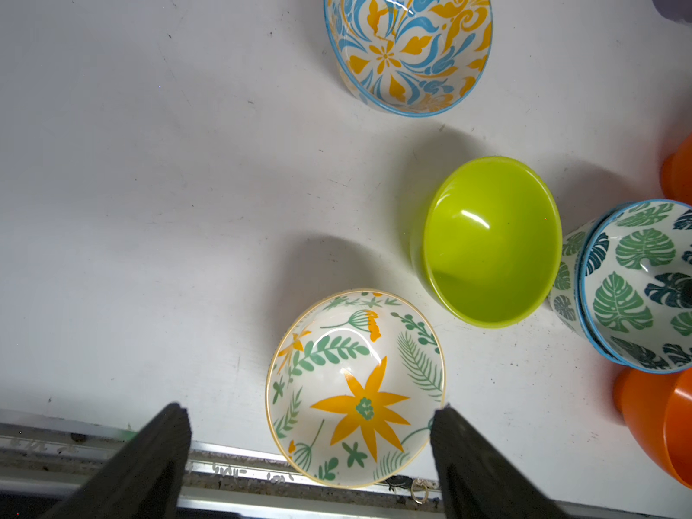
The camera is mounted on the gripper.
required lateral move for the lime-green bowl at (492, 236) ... right
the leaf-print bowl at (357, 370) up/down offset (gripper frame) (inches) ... 3.7 down
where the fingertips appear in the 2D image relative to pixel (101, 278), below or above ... below
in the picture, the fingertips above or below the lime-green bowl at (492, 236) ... below
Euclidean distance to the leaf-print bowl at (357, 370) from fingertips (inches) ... 5.7
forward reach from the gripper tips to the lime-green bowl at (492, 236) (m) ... 0.157
